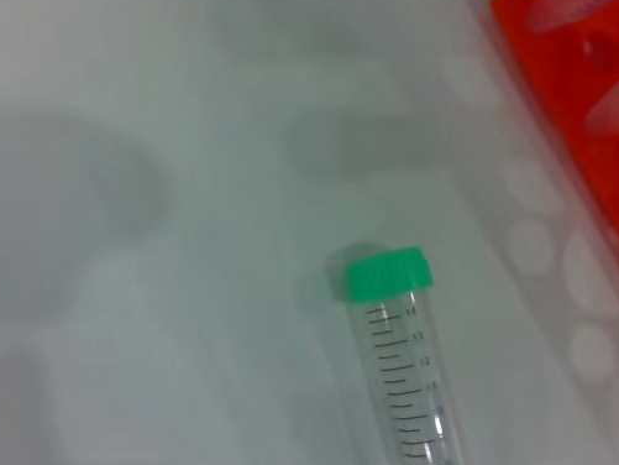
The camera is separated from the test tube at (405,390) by 19 centimetres.
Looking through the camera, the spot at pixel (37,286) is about 17 centimetres away.
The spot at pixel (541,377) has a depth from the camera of 22 centimetres.
